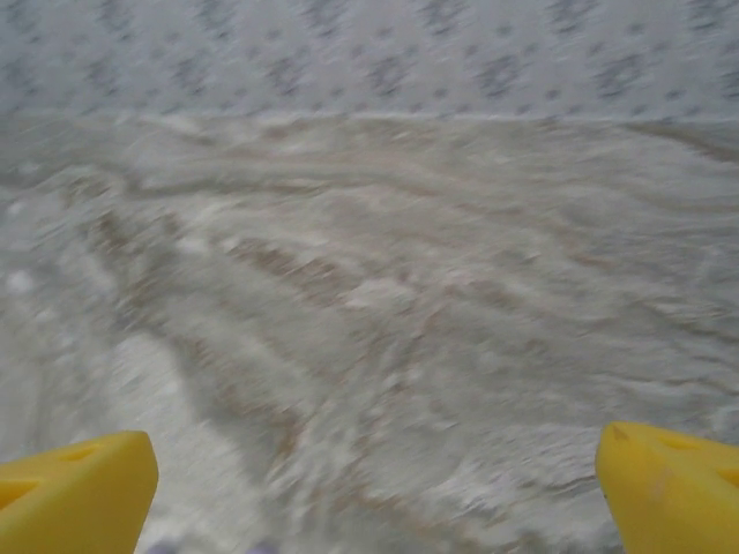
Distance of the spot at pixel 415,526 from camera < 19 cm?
No.
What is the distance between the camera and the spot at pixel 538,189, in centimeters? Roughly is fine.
40 cm.
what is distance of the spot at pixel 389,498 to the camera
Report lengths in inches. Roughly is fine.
10 in.
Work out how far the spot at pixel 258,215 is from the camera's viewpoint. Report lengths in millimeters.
418 mm.
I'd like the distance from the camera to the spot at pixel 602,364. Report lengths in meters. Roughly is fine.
0.30 m.
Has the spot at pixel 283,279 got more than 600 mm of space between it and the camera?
No.
